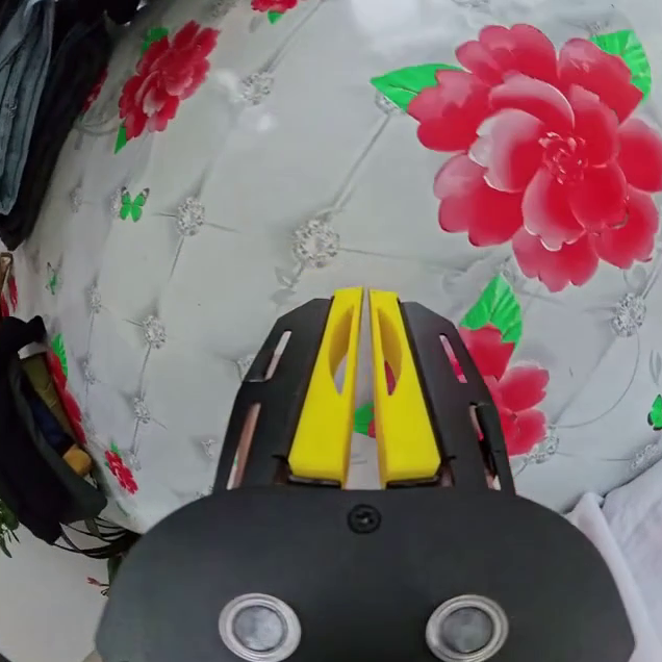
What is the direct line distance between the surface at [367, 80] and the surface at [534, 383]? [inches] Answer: They're about 10.8 inches apart.
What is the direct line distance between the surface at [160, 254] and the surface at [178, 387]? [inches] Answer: They're about 5.7 inches apart.
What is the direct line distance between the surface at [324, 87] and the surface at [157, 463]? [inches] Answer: They're about 19.4 inches apart.
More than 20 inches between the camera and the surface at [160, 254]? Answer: no
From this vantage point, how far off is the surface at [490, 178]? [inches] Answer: Around 6.5 inches.
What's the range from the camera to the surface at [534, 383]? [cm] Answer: The surface at [534, 383] sits about 19.2 centimeters away.
